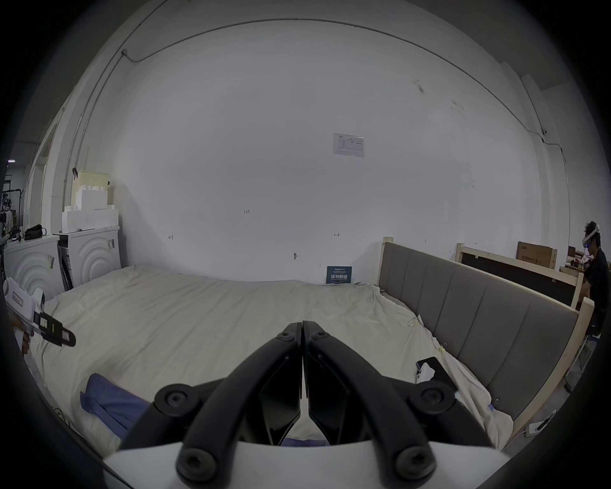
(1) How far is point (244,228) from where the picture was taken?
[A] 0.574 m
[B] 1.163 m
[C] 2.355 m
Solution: B
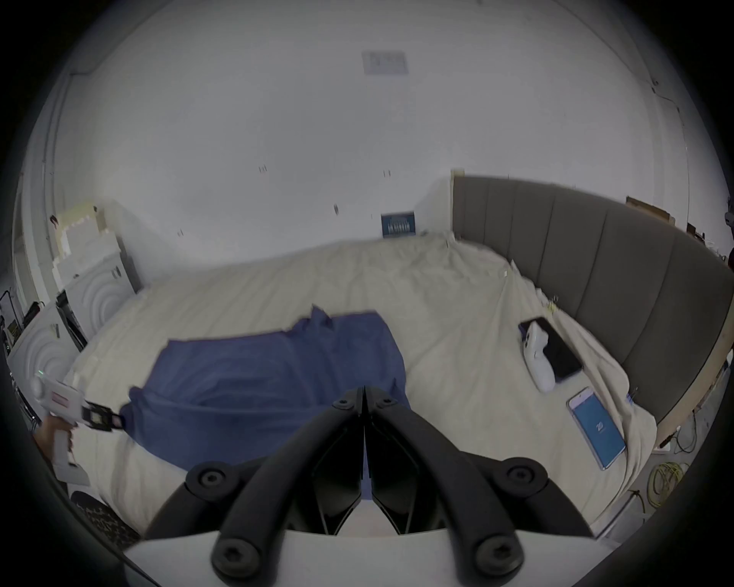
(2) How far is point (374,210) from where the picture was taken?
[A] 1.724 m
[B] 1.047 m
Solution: B
